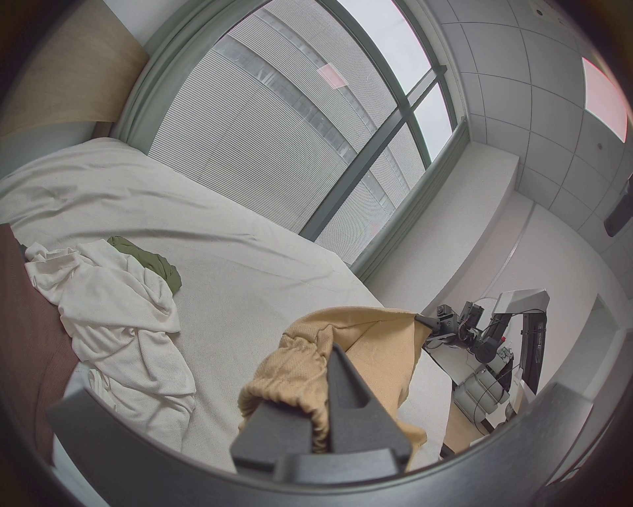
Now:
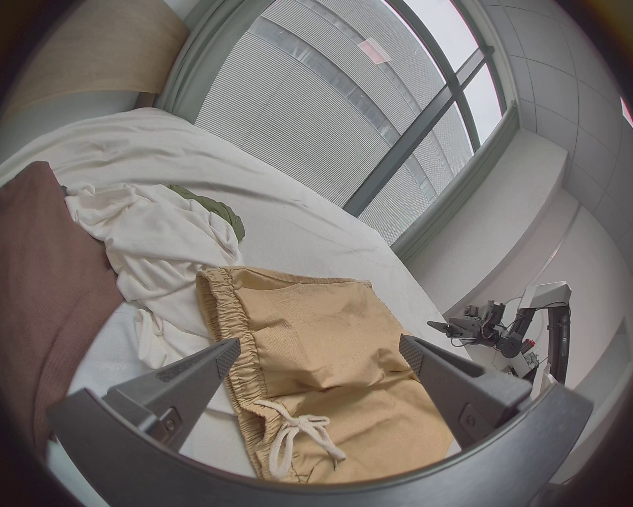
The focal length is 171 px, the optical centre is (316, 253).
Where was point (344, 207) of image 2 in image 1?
[302, 230]
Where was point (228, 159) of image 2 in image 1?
[176, 195]
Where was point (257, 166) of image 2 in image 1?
[207, 200]
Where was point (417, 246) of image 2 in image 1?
[380, 259]
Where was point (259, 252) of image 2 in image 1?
[196, 300]
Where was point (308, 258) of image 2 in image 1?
[248, 300]
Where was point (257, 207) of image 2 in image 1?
[198, 249]
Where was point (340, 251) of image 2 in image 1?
[286, 285]
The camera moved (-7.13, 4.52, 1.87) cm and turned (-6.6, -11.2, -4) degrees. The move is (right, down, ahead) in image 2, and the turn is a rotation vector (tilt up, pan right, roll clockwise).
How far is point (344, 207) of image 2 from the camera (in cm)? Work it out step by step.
Same point in image 1: (302, 230)
Lens distortion: small
With the camera's turn undone = (302, 230) rotated by (6.6, 11.2, 4) degrees = (338, 210)
Parallax in x = 338 - 344 = -6 px, too small to triangulate
Depth ≈ 151.7 cm
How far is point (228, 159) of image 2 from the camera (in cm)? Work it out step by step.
Same point in image 1: (176, 195)
Lens distortion: too large to triangulate
Depth ≈ 56.3 cm
